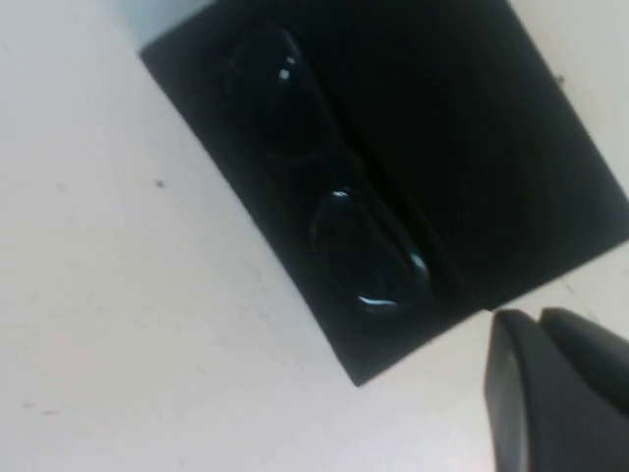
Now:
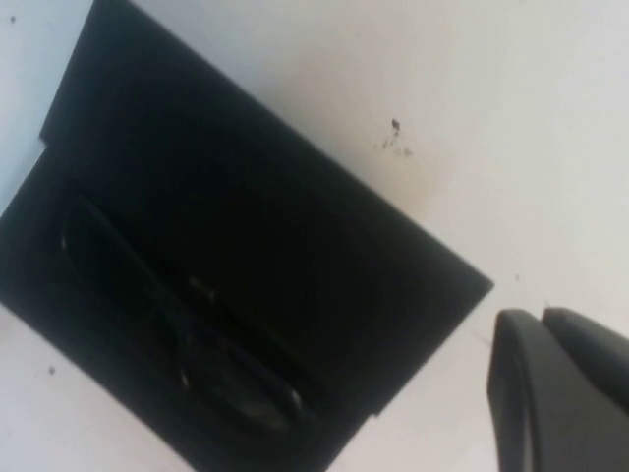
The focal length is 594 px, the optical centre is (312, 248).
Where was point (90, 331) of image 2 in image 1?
[239, 157]
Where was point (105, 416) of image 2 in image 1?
[196, 246]
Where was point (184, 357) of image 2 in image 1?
[325, 210]
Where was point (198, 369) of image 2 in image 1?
[334, 224]
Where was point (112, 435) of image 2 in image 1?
[197, 266]
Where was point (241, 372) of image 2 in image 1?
[375, 239]
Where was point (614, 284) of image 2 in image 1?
out of view
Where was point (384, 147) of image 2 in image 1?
hidden
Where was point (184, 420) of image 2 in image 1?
[303, 267]
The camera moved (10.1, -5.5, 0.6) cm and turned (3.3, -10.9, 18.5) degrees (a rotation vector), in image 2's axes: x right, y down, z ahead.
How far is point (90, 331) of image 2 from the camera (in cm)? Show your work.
Match in image 1: (239, 157)
Lens distortion: small
With the camera's turn undone = (239, 157) rotated by (-3.3, 10.9, -18.5) degrees = (331, 201)
Parallax in x = 331 - 90 = 241 px
Pixels from centre = 331 - 312 = 19 px
Depth = (focal length * move right - pixels from centre * move ahead) / parallax = (594 * 10.1 - 19 * 0.6) / 241 = (5999.4 - 11.4) / 241 = 5988 / 241 = 24.8 cm
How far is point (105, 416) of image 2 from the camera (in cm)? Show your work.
Match in image 1: (196, 246)
Lens distortion: small
With the camera's turn undone = (196, 246) rotated by (-3.3, 10.9, -18.5) degrees = (319, 298)
Parallax in x = 319 - 105 = 214 px
Pixels from centre = 319 - 312 = 7 px
Depth = (focal length * move right - pixels from centre * move ahead) / parallax = (594 * 10.1 - 7 * 0.6) / 214 = (5999.4 - 4.2) / 214 = 5995.2 / 214 = 28.0 cm
